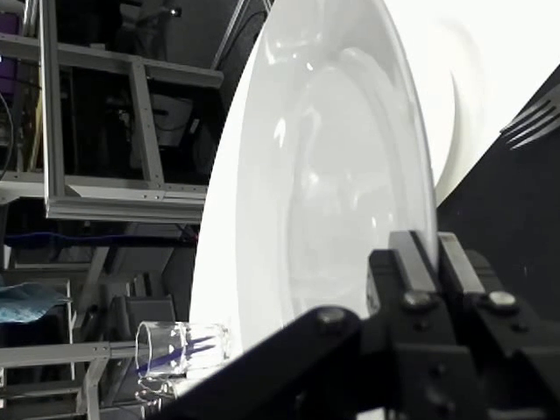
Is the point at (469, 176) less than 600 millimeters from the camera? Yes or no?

yes

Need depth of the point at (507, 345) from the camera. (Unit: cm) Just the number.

11

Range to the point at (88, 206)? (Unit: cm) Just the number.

149

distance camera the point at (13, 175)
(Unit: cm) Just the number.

213

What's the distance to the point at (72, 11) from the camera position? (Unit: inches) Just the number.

146

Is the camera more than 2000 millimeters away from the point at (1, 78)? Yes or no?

yes

